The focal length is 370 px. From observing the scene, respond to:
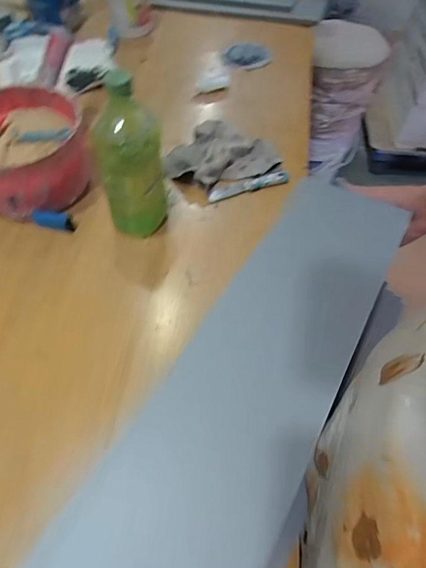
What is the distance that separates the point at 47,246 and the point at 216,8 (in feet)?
2.621

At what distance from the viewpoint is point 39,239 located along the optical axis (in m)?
0.541

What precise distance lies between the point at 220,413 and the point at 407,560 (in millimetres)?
264

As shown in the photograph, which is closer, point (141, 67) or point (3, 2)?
point (141, 67)

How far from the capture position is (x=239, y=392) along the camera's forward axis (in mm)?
425

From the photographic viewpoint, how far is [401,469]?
0.636ft

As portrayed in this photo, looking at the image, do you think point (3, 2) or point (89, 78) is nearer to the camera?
point (89, 78)

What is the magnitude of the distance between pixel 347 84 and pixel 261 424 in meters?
1.152

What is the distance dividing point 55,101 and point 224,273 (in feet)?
1.255

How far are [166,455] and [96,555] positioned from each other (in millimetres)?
111

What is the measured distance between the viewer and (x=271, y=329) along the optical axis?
16.77 inches

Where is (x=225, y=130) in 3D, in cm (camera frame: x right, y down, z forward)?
(1.8, -26.5, 67.2)

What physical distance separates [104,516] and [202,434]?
5.07 inches

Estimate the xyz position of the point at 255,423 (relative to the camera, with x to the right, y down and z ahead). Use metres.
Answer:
(0.047, 0.160, 0.414)

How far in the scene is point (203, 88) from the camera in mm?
753

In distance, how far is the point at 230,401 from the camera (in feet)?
1.386

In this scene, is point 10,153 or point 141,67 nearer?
point 10,153

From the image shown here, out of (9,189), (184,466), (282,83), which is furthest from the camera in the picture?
(282,83)

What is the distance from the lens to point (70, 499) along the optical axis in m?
0.344

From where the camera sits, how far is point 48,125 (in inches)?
23.82

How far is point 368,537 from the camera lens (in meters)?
0.184

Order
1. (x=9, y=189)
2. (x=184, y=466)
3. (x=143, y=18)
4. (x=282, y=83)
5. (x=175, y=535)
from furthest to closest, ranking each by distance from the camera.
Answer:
(x=143, y=18)
(x=282, y=83)
(x=9, y=189)
(x=184, y=466)
(x=175, y=535)

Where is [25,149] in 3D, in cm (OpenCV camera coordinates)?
(-28.9, -20.3, 56.5)
